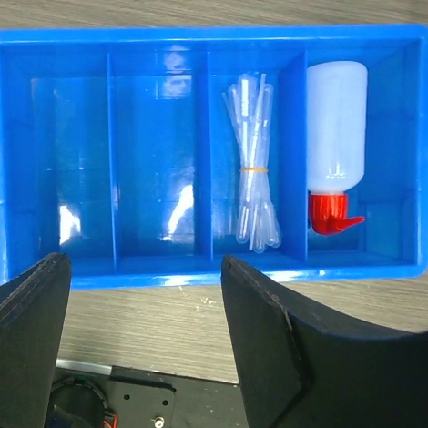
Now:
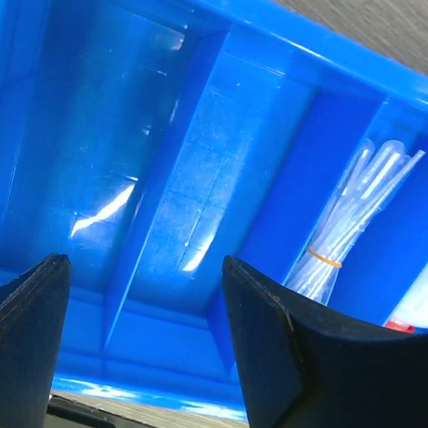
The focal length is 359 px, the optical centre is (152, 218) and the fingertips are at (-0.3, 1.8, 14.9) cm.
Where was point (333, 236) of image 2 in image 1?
[248, 151]
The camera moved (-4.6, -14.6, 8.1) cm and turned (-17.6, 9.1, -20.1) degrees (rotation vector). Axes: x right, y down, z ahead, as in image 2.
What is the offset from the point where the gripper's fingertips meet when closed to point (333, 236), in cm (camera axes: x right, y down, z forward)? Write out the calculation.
Match in image 1: (248, 151)
Lens distortion: small
Corrected for the turn = (248, 151) rotated by (17.6, -9.1, 20.1) degrees = (234, 64)
Shift in y = 64 - 236 = -172 px
Pixels from centre = 64 - 218 = -154 px
Depth = (focal length * move down - pixels from centre * move ahead) / shift = (359 * (-14.6) - (-154) * 8.1) / (-172) = (-5241.4 - (-1247.4)) / (-172) = -3994 / (-172) = 23.2 cm
Right of the camera = (x - centre x) * depth / focal length = (333 - 152) * 23.2 / 359 = 11.7 cm
Down from the camera = (y - centre y) * depth / focal length = (236 - 218) * 23.2 / 359 = 1.2 cm
Offset = (right, down, depth) - fingertips = (11.7, 1.2, 23.2) - (-0.3, 1.8, 14.9) = (12.0, -0.6, 8.3) cm
If I closed now, would that point be between the fingertips? no
